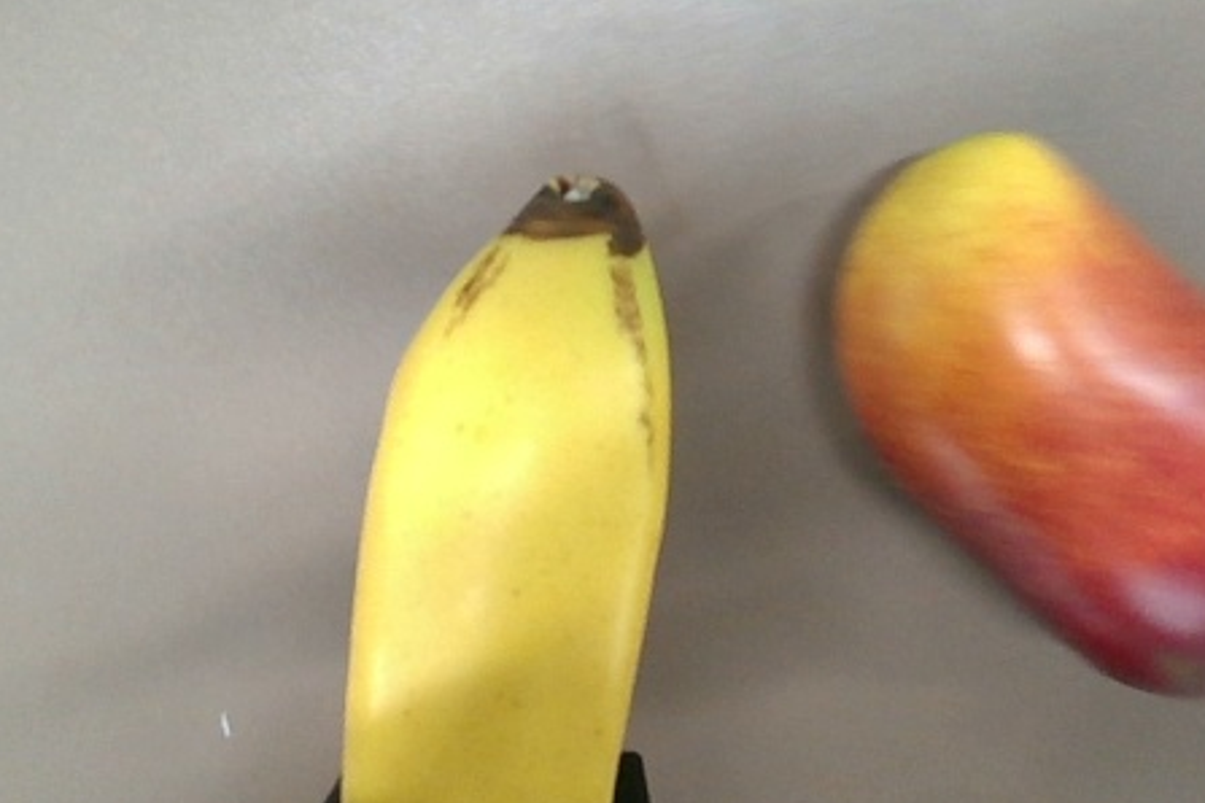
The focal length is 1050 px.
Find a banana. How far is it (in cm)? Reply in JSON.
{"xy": [510, 540], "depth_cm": 11.5}
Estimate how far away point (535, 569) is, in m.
0.12
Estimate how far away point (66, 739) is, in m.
0.26
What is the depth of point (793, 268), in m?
0.22
